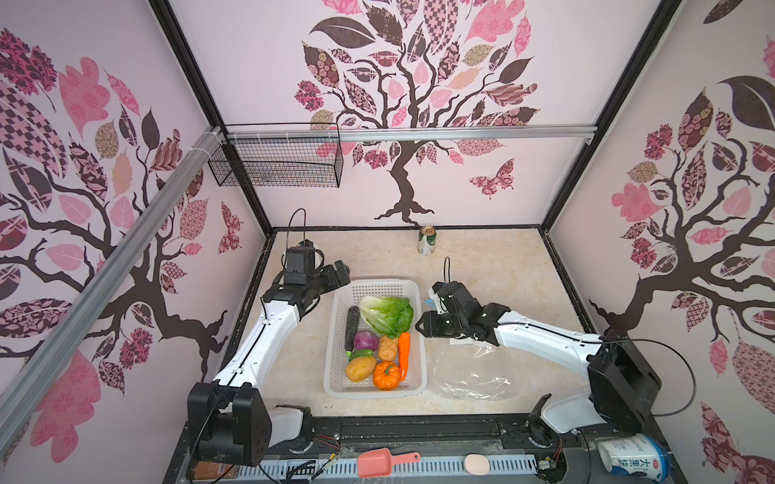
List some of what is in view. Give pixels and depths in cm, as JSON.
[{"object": "green beverage can", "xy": [426, 240], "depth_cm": 106.8}]
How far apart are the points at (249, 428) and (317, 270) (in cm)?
37.2
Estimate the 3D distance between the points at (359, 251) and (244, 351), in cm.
72.6
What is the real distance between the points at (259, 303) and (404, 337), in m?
0.52
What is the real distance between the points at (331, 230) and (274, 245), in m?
0.24
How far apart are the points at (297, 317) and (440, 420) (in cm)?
50.1
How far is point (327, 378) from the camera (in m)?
0.76
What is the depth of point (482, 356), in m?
0.88
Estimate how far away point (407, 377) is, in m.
0.85
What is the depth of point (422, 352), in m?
0.80
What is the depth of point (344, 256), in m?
1.15
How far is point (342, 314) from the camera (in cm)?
92.5
